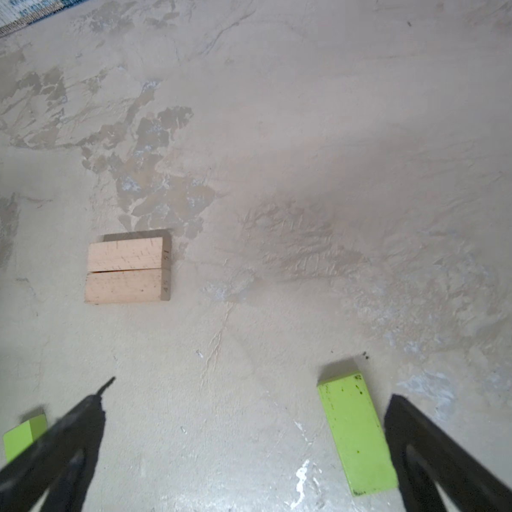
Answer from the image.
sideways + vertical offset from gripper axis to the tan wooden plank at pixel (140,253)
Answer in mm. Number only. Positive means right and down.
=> (-85, 23)
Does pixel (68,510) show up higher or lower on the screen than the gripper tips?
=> lower
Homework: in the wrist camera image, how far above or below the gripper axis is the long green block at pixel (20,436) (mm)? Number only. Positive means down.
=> 149
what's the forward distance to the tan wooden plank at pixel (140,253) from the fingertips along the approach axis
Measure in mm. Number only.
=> 156
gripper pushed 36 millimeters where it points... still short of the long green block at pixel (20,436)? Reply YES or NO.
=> YES
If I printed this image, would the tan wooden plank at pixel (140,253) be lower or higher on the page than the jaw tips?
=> higher
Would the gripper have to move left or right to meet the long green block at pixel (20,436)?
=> left
